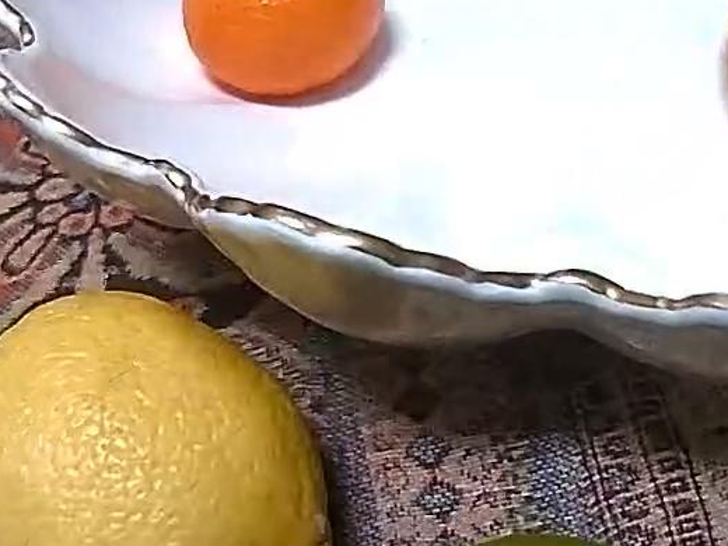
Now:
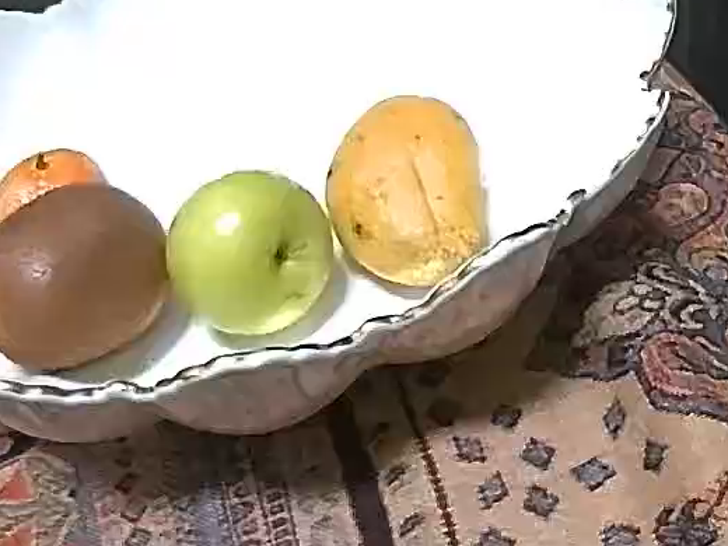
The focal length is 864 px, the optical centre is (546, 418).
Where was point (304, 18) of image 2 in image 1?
out of view
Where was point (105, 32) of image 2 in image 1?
out of view
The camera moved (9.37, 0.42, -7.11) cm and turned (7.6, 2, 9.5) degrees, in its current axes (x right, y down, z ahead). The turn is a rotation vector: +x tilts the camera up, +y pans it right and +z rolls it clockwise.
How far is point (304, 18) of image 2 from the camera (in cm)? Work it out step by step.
Match in image 1: out of view, so can't triangulate
Depth ≈ 33.6 cm
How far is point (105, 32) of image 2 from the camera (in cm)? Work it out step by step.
Match in image 1: out of view, so can't triangulate
Depth ≈ 31.2 cm
